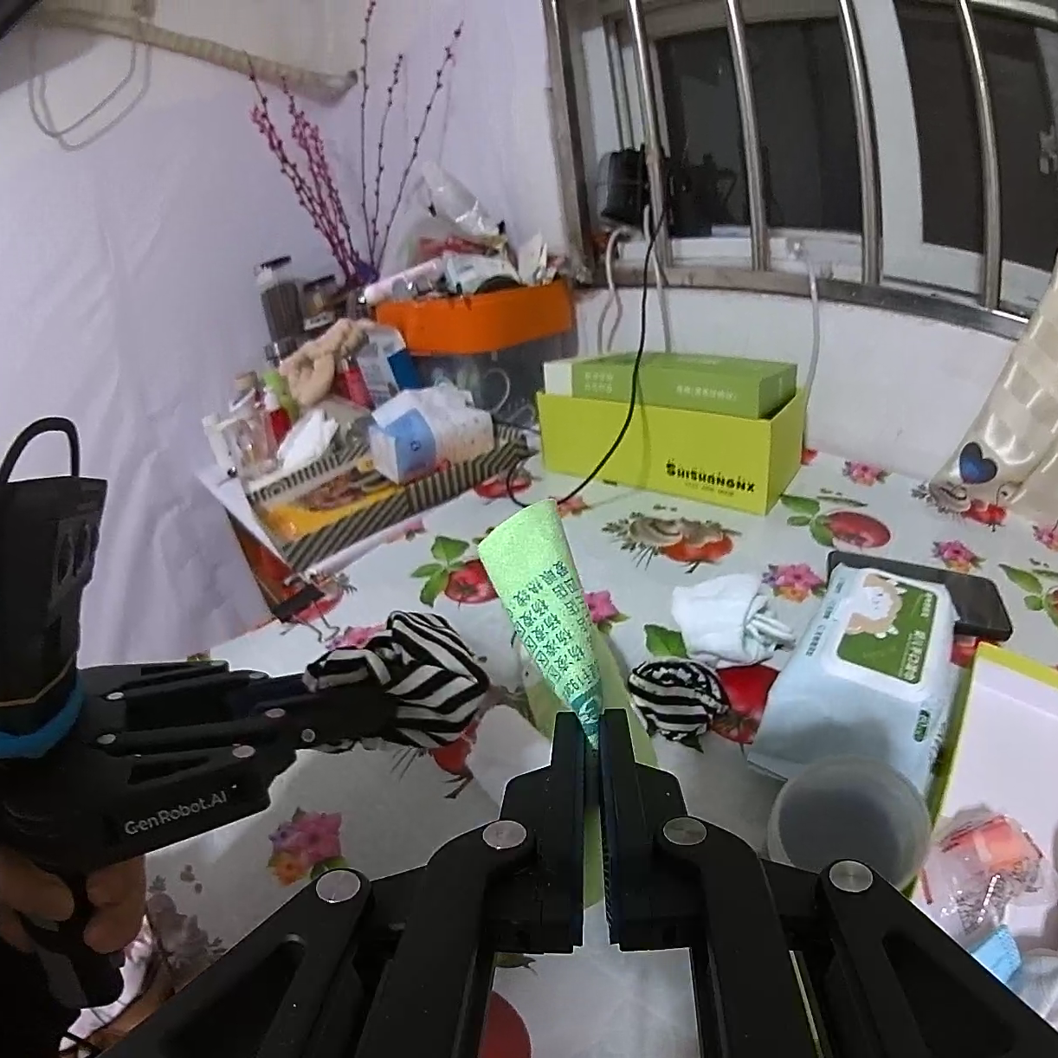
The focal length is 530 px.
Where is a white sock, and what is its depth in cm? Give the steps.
Position in the image: (724, 620)
Opposite edges: (720, 575), (743, 664)
Size in the image = sqrt((743 - 720)**2 + (664 - 575)**2) = 92 px
Actual size ~ 5.9 cm
Depth = focal length * actual size / size in the image = 530 * 5.9 / 92 = 34.0 cm
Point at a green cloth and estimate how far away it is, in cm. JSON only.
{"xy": [552, 607], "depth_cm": 12.2}
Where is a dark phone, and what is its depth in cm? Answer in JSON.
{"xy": [983, 607], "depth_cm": 33.8}
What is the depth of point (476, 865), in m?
0.07
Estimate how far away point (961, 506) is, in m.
0.48
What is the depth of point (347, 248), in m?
0.75
